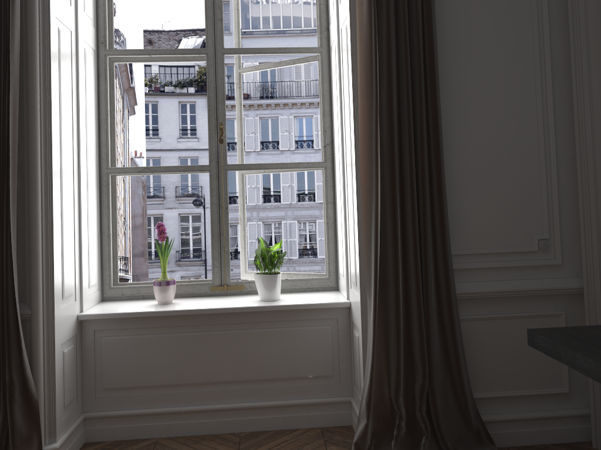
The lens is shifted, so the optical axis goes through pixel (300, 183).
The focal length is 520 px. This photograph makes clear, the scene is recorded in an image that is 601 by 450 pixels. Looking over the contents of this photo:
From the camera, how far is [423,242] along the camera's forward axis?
8.08ft

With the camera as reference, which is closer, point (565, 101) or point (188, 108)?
point (565, 101)

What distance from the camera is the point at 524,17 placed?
8.90 ft

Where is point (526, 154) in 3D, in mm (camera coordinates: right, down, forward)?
(1167, -148, 2683)

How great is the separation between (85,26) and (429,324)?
8.20 ft

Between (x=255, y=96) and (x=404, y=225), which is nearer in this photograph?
(x=404, y=225)

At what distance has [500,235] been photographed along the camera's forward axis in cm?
265

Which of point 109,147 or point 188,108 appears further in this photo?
point 188,108

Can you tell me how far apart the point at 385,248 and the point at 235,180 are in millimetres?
3818

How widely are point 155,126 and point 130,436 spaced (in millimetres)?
3845

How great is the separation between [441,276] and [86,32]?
2.40 m

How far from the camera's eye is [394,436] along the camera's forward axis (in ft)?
7.71

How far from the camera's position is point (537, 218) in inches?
105

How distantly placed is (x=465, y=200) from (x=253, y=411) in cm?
162

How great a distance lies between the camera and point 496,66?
2691mm

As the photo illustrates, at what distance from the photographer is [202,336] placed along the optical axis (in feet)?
9.40

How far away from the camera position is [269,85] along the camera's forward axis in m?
6.17

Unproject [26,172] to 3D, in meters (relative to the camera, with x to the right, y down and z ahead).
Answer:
(-1.31, -0.05, 2.49)

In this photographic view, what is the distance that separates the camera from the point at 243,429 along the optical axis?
9.33ft

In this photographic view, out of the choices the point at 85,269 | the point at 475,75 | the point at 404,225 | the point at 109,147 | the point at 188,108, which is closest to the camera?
the point at 404,225

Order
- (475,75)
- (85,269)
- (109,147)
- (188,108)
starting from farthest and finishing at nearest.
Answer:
(188,108) → (109,147) → (85,269) → (475,75)

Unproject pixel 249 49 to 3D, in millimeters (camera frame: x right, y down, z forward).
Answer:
(-320, -841, 3265)

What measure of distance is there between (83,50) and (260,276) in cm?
165
